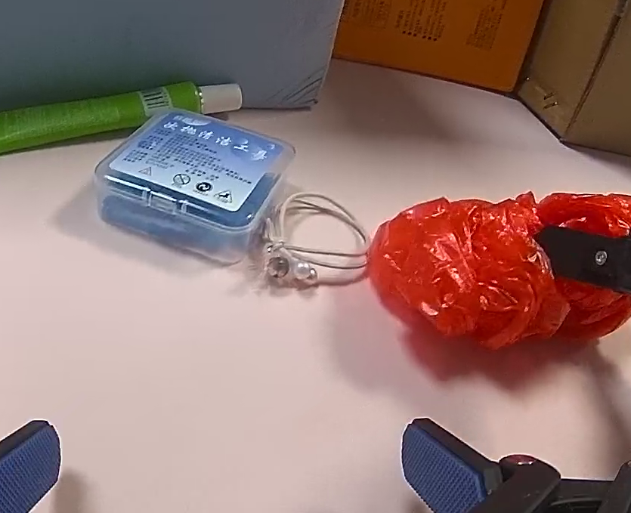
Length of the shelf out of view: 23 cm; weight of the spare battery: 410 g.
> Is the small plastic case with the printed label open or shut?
The case is shut.
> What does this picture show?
It shows a pale tabletop with several small items on it, including a green tube, a clear-lidded plastic case, a looped cord with beads and a crumpled red plastic bag, with boxes behind them and gripper fingers at the bottom edge.
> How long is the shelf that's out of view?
The shelf is 23 cm long.
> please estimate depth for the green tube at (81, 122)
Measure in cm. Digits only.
26.6
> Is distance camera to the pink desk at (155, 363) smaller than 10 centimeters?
Nope.
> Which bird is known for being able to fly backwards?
The hummingbird
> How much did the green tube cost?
I can't tell its price from the photo.
